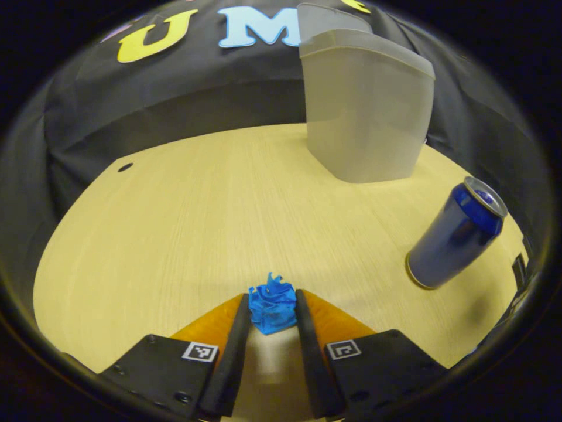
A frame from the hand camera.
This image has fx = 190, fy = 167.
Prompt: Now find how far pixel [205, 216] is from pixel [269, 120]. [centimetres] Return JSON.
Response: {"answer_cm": 53.7}

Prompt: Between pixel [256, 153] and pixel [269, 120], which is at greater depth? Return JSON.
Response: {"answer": "pixel [269, 120]"}

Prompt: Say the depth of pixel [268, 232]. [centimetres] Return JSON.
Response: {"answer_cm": 22.8}

